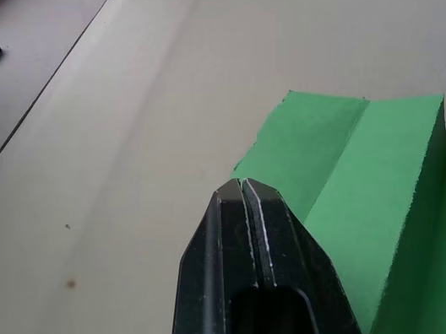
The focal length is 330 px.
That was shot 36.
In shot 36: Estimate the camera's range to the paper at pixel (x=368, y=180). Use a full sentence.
The z-distance from the camera to the paper at pixel (x=368, y=180) is 11.4cm.
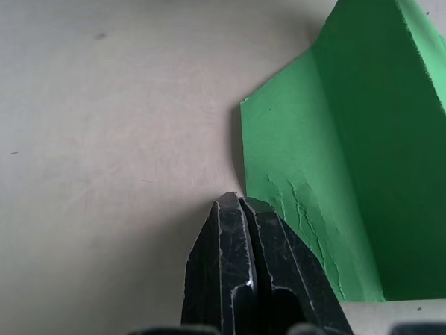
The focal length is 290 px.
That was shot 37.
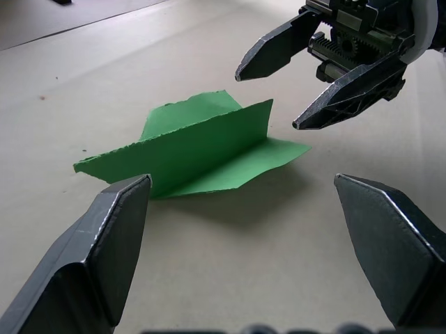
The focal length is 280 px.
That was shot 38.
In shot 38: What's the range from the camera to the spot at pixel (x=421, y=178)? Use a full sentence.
The depth of the spot at pixel (x=421, y=178) is 24.0cm.
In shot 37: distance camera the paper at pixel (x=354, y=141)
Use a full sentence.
The distance between the lens and the paper at pixel (x=354, y=141) is 10.5cm.
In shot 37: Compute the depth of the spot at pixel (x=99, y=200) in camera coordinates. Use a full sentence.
The spot at pixel (x=99, y=200) sits 10.4cm from the camera.
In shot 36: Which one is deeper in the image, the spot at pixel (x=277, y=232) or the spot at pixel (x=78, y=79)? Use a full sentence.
Of the spot at pixel (x=78, y=79) and the spot at pixel (x=277, y=232), the more remote from the camera is the spot at pixel (x=78, y=79).
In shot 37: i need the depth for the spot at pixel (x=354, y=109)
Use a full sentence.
From where the picture was taken, the spot at pixel (x=354, y=109) is about 10.6cm away.
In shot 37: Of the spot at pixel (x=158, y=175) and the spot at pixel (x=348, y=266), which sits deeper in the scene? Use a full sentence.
Comparing the spot at pixel (x=348, y=266) and the spot at pixel (x=158, y=175), the more distant object is the spot at pixel (x=158, y=175).
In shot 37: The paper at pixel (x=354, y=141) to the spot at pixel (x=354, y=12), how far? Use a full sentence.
The Euclidean distance from the paper at pixel (x=354, y=141) to the spot at pixel (x=354, y=12) measures 4.9cm.
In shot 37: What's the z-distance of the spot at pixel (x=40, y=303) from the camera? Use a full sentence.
The distance from the camera to the spot at pixel (x=40, y=303) is 8.9cm.
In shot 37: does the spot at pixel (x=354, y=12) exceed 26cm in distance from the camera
no
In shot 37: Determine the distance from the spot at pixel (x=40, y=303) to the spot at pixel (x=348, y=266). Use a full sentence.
Taking depth into account, the spot at pixel (x=40, y=303) and the spot at pixel (x=348, y=266) are 9.7cm apart.
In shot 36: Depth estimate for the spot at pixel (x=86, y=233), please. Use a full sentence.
The spot at pixel (x=86, y=233) has a depth from the camera of 14.1cm.
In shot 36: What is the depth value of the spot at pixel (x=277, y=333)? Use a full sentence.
Looking through the camera, the spot at pixel (x=277, y=333) is about 6.1cm away.
